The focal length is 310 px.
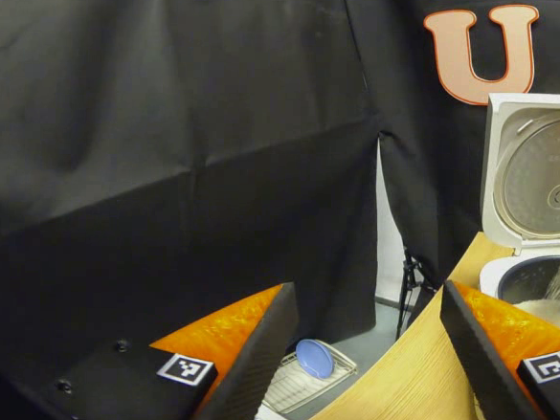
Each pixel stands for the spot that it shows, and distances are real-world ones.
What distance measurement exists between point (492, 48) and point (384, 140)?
0.50 metres

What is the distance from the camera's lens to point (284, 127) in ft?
2.20

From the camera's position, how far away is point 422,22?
67.6 cm

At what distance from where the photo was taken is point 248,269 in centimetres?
71.4

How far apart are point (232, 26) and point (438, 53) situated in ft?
1.92

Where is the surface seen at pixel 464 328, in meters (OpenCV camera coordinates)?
(0.071, 0.060, 0.102)

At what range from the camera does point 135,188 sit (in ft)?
1.56

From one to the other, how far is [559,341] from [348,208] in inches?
35.69

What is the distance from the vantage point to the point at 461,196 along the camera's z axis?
33.60 inches

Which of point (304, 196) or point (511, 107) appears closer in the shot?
point (511, 107)

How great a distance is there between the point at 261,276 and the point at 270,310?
0.64 meters

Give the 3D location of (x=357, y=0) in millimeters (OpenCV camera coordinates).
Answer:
(215, -798, 782)

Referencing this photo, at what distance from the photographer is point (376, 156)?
99.6 centimetres

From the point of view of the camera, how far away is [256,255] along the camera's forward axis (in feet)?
2.36

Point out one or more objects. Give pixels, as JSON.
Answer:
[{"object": "table", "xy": [410, 410]}]

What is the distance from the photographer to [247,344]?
104 mm

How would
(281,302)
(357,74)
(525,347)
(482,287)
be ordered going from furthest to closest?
(357,74) > (482,287) > (281,302) > (525,347)

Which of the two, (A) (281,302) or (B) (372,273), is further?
(B) (372,273)
